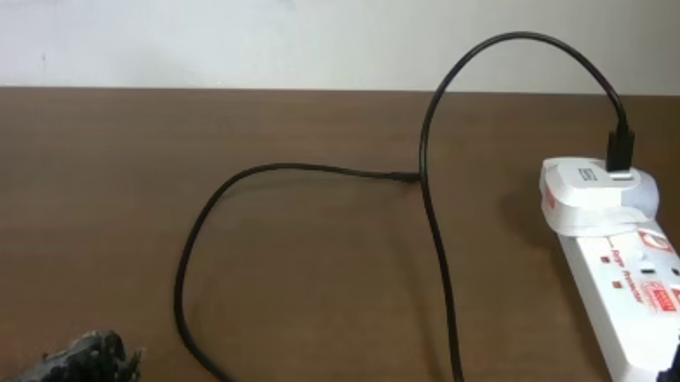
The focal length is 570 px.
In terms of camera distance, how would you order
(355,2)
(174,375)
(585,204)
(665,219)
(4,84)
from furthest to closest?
(4,84), (355,2), (665,219), (585,204), (174,375)

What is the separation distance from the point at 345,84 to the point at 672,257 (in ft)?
1.279

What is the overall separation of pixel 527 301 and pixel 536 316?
14mm

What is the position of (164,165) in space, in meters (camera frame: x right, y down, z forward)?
(-0.148, -0.022, 0.502)

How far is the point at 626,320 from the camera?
0.292 meters

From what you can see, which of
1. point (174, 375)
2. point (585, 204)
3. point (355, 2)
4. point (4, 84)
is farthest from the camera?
point (4, 84)

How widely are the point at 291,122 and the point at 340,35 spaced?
0.372 ft

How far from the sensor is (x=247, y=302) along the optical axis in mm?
357

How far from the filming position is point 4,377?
0.320 m

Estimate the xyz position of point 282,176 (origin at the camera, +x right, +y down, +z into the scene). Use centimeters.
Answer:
(-4.6, -1.3, 48.1)

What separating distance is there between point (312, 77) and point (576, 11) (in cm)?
29.1

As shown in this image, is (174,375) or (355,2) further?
(355,2)

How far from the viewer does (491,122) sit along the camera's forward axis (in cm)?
55.2

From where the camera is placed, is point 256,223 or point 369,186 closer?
point 256,223

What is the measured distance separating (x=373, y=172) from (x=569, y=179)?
0.173 metres

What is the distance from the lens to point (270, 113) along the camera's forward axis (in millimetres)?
584

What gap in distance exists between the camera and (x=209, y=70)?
631mm

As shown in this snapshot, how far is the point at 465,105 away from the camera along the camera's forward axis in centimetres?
59.0

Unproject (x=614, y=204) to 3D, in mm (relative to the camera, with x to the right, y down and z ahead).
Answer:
(173, 9, 339)

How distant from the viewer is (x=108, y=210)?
17.56 inches

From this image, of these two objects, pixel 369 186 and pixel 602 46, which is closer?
pixel 369 186

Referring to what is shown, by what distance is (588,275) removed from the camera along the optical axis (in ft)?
1.069

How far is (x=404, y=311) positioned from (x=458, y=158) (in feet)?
0.632
